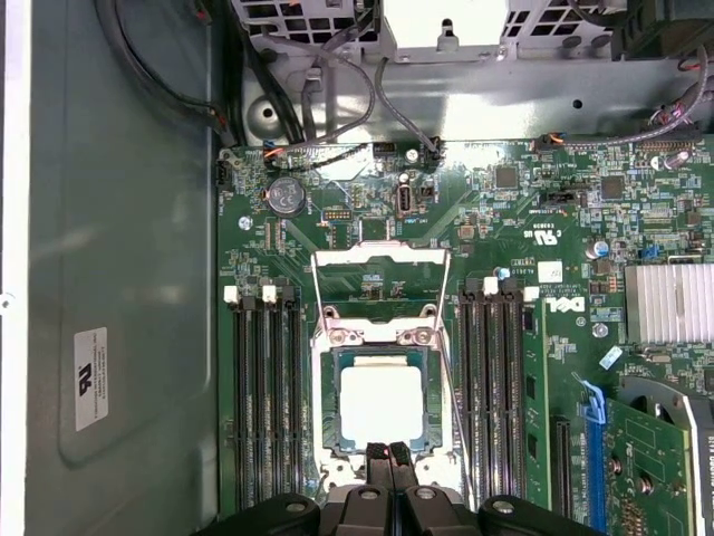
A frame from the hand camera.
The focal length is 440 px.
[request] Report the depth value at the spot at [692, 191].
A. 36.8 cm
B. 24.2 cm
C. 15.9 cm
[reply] B.
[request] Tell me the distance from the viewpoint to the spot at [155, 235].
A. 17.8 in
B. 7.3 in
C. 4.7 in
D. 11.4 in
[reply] B.
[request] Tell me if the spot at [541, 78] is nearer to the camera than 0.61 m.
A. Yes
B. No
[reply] A.
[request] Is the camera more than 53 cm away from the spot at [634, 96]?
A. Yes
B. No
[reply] B.
